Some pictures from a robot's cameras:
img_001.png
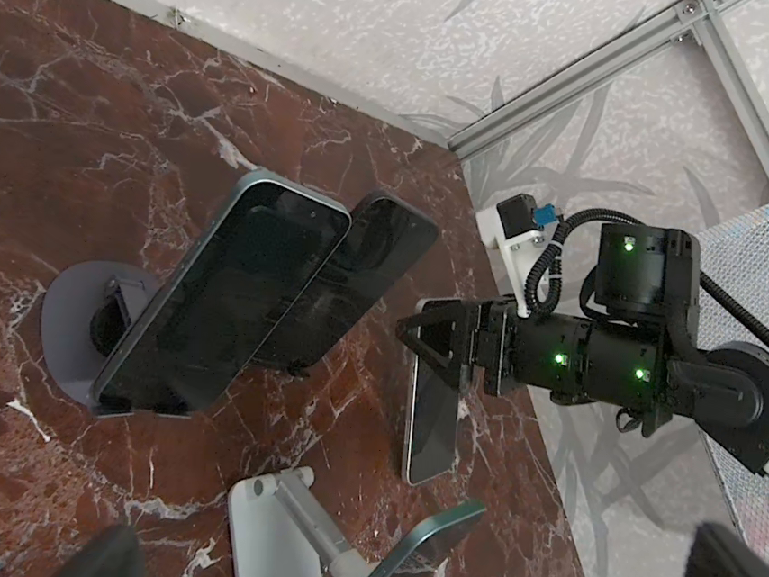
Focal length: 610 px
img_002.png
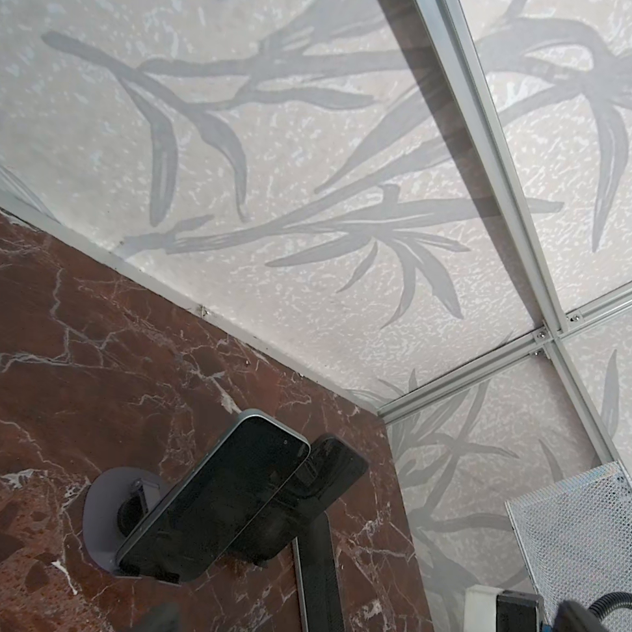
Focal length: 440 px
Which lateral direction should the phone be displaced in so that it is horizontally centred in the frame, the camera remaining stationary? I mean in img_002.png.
right
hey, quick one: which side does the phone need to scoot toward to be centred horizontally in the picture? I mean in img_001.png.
right
